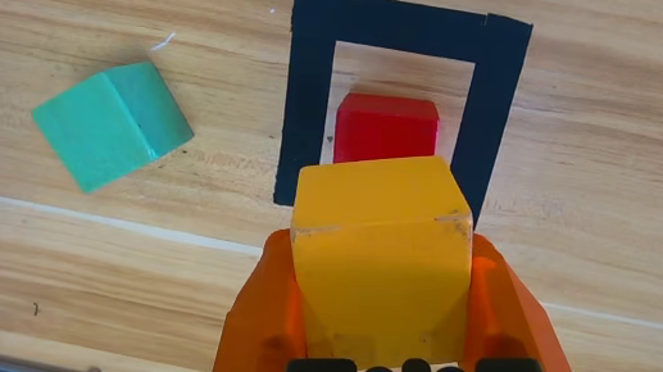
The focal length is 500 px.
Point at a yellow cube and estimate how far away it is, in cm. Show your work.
Location: (380, 228)
Opposite edges: (295, 269), (470, 257)
Size in the image = √((470 − 295)² + (269 − 257)²) = 175 px
True size ≈ 4.0 cm
Distance = focal length × true size ÷ size in the image = 500 × 4.0 ÷ 175 = 11.4 cm
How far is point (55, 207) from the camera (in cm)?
26.9
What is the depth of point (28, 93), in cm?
24.6
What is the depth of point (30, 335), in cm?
30.6
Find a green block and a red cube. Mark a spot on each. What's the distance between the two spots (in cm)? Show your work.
Green block: at (116, 121), depth ≈ 20.4 cm
Red cube: at (377, 126), depth ≈ 19.5 cm
Difference in the image plane ≈ 10.6 cm
Depth difference = 20.4 − 19.5 = 0.9 cm
Distance = √(difference in the image plane² + depth difference²) = √(10.6² + 0.9²) = 10.6 cm
